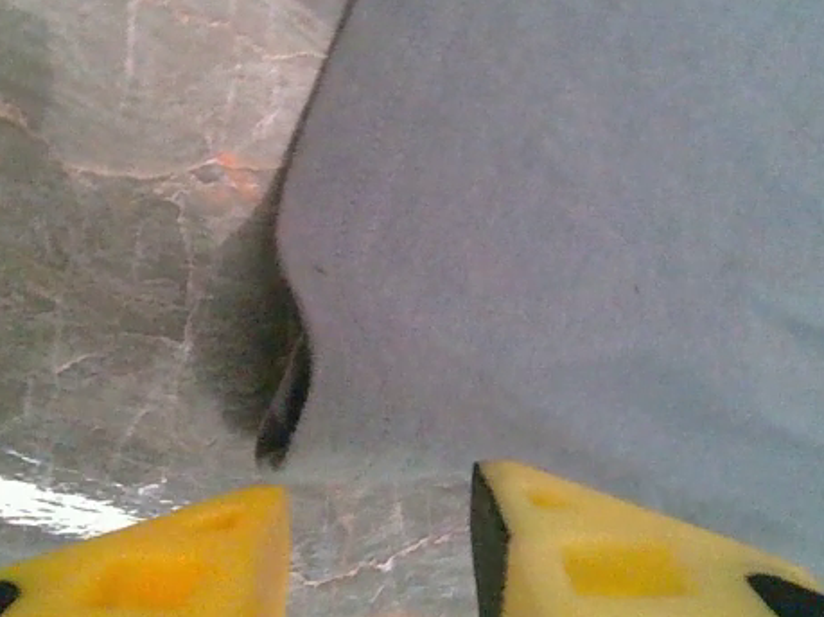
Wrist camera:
[INFO] the t-shirt @ <631, 130> from fingertips, gripper axes: 61 millimeters to the right, then 21 millimeters up, then 100 millimeters forward
